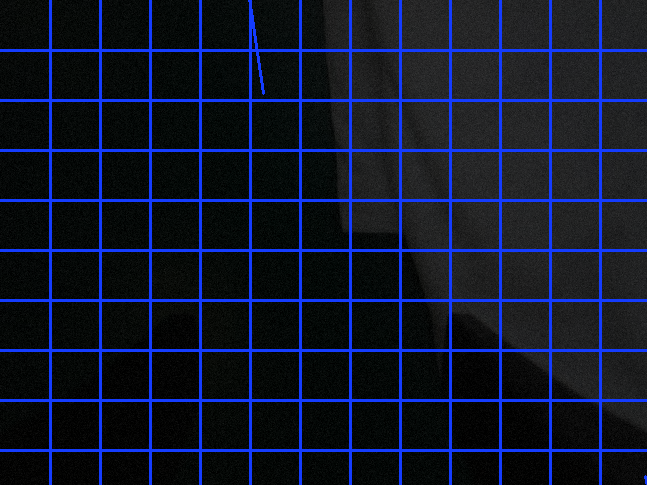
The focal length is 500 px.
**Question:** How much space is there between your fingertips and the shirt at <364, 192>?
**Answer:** The shirt at <364, 192> is 13.0 centimeters away.

